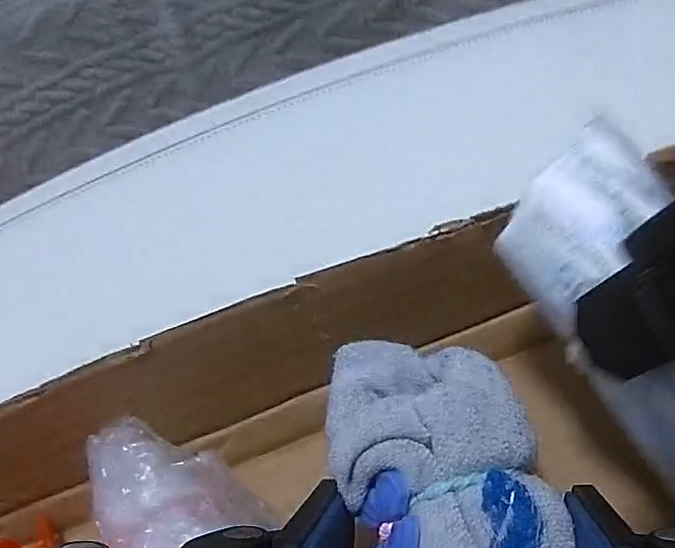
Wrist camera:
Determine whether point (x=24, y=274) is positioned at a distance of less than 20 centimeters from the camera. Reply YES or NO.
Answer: NO
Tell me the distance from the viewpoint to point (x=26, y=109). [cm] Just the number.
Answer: 87.6
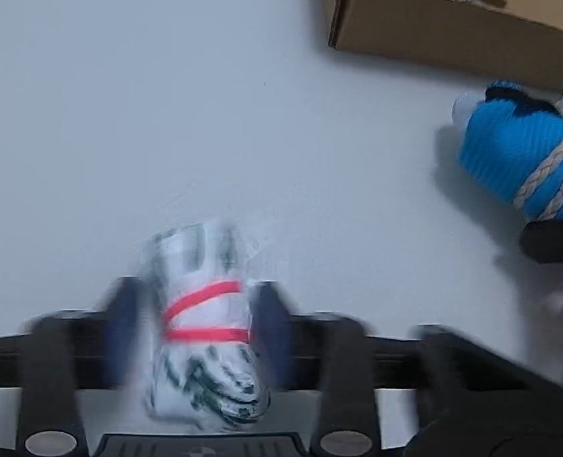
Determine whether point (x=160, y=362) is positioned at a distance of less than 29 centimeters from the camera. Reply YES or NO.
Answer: YES
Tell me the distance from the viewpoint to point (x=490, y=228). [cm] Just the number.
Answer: 20.1
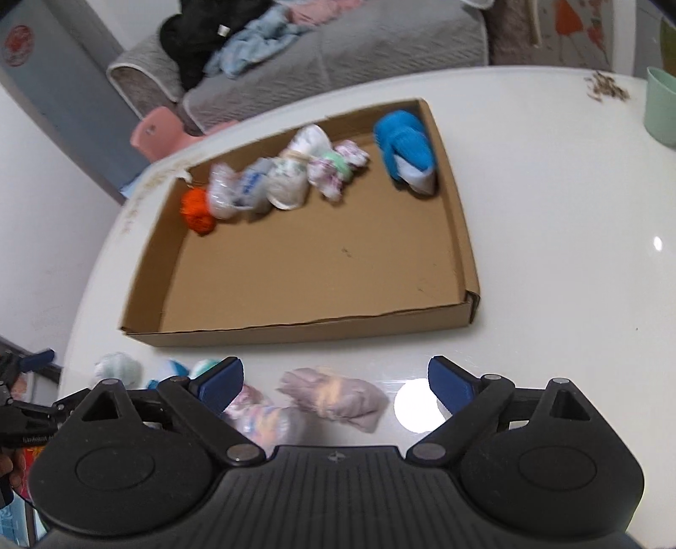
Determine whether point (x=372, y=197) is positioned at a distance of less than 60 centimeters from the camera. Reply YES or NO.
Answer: YES
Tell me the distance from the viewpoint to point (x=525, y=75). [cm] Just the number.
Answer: 30.0
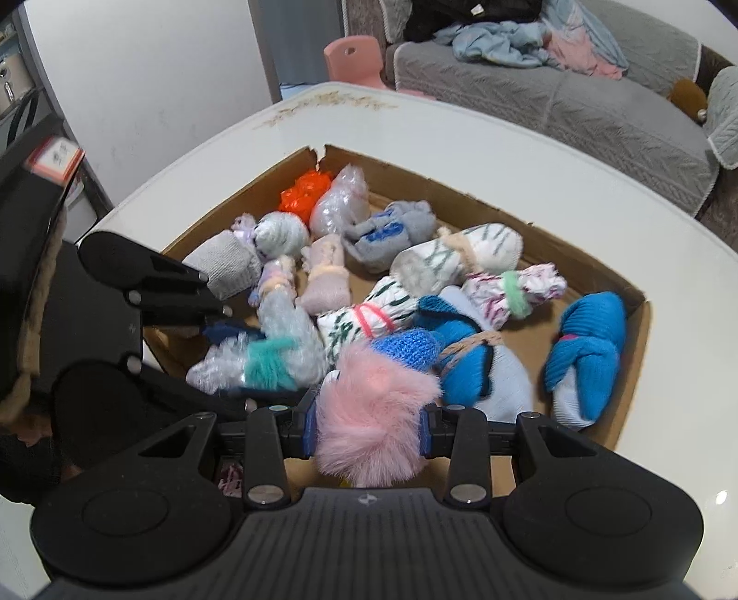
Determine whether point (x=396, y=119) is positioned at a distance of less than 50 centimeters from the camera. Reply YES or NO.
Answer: YES
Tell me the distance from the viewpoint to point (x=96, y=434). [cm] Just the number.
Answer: 9.1
